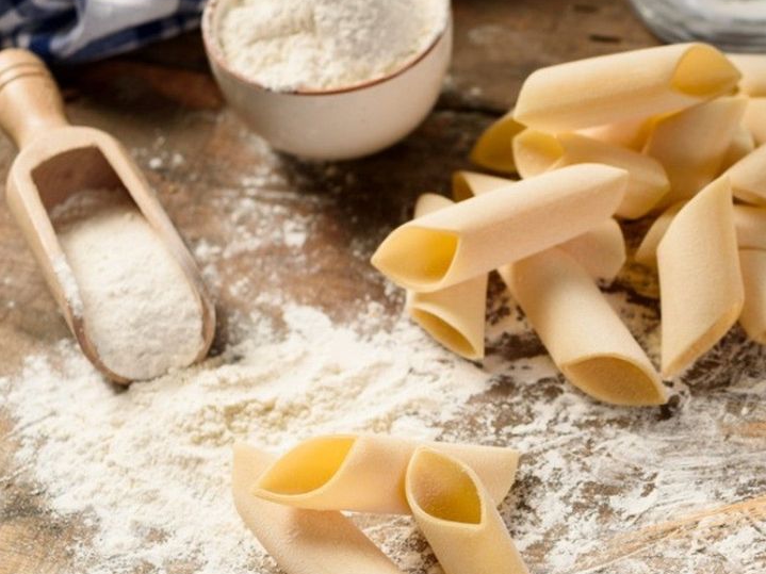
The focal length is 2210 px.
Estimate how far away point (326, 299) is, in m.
0.71
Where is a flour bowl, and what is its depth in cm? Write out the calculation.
Pixel: (347, 101)
Edges: (213, 71), (451, 50)
Span in pixels = sqrt((451 - 213)**2 + (71 - 50)**2) = 239 px
Physical span ~ 7.8 cm
Distance = focal length * physical span / span in pixels = 2210 * 7.8 / 239 = 72.1 cm
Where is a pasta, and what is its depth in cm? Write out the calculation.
Pixel: (499, 227)
Edges: (378, 267), (626, 181)
Span in pixels = sqrt((626 - 378)**2 + (267 - 181)**2) = 262 px
Physical span ~ 8.1 cm
Distance = focal length * physical span / span in pixels = 2210 * 8.1 / 262 = 68.3 cm
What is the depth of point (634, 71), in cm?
70.4
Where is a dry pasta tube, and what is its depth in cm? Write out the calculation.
Pixel: (372, 471)
Edges: (257, 481), (516, 462)
Span in pixels = sqrt((516 - 257)**2 + (481 - 462)**2) = 260 px
Physical span ~ 7.5 cm
Distance = focal length * physical span / span in pixels = 2210 * 7.5 / 260 = 63.8 cm
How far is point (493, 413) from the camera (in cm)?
67.9
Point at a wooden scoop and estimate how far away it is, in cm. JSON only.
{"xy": [66, 177], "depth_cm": 71.7}
